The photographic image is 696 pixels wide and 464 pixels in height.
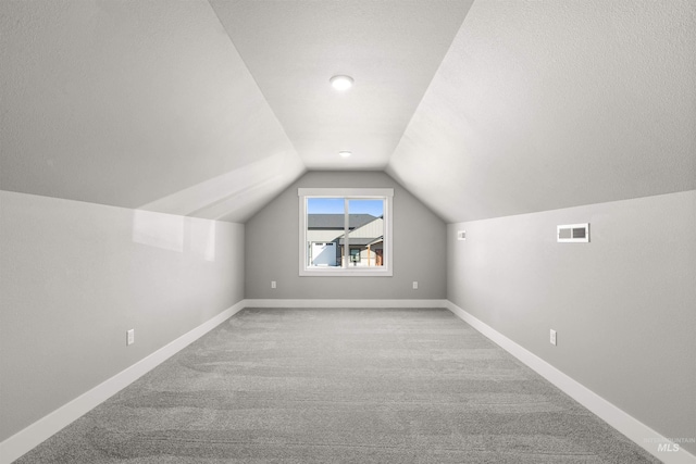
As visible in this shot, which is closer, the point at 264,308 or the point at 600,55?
the point at 600,55

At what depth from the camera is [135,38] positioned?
1504 mm

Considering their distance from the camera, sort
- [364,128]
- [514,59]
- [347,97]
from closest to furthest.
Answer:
[514,59]
[347,97]
[364,128]

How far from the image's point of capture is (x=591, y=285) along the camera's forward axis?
243 centimetres

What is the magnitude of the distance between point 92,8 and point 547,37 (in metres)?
1.77

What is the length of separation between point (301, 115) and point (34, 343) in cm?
239

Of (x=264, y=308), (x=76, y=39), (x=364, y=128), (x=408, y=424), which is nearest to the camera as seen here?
(x=76, y=39)

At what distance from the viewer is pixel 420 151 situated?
3787 mm

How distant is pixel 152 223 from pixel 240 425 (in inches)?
77.3

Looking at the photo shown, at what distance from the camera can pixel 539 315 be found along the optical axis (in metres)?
3.07

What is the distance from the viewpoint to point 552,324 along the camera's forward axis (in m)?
2.88

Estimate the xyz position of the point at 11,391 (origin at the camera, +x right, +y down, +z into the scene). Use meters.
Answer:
(-1.74, 0.83, 1.86)

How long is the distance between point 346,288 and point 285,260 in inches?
43.4

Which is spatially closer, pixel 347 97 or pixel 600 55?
pixel 600 55

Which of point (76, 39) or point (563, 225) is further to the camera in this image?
point (563, 225)

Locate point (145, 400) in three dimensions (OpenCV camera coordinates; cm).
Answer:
(-143, 119, 253)

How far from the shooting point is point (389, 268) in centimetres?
588

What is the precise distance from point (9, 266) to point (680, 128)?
322cm

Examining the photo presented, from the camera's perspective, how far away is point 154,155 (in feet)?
7.91

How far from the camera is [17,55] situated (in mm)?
1261

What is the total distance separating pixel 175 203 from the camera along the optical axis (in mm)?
3355

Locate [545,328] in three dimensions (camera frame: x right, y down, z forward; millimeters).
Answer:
(1645, 806, 2986)

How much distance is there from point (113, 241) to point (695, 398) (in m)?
3.62
